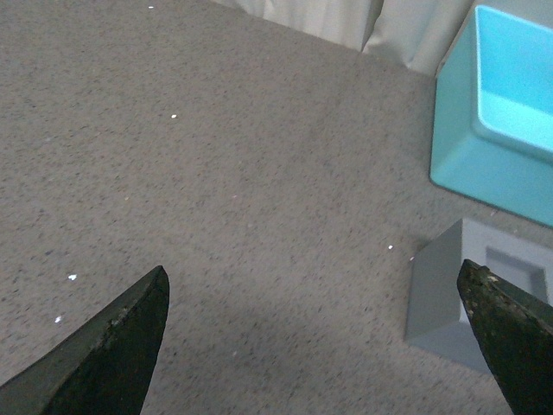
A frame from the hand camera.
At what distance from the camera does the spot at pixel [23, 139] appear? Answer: 34.3 cm
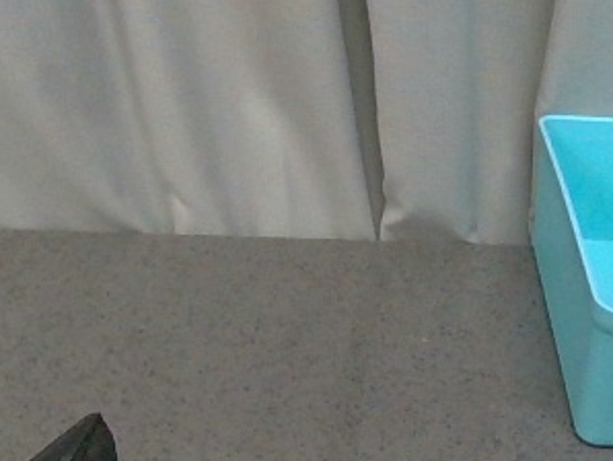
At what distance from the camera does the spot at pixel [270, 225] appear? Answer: 65.7 cm
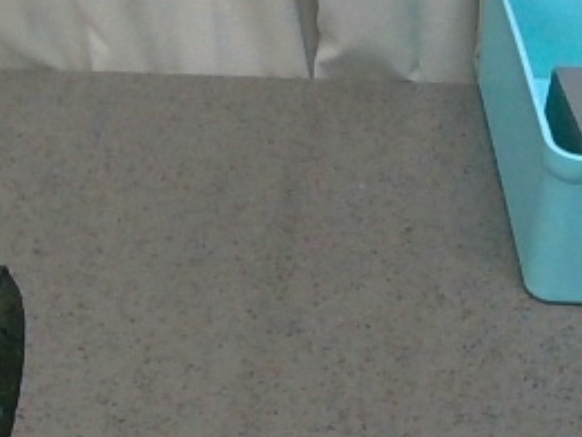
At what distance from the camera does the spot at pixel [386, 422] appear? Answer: 41.5 cm
